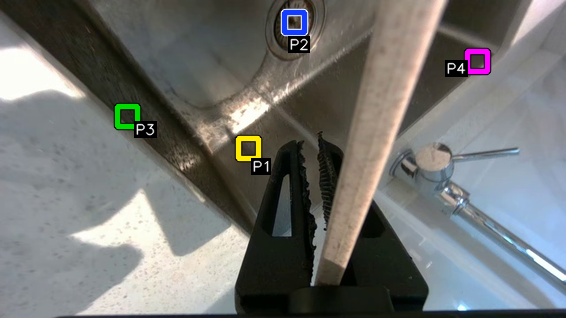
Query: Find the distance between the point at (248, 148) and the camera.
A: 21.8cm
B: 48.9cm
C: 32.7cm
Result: B: 48.9cm
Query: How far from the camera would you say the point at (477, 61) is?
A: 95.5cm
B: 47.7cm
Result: B: 47.7cm
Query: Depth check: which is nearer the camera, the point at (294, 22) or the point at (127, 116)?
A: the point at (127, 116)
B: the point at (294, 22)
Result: A: the point at (127, 116)
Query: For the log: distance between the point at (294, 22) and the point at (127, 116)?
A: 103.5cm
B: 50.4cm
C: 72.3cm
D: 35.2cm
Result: D: 35.2cm
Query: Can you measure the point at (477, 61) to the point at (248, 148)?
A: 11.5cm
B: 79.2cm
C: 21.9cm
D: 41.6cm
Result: D: 41.6cm
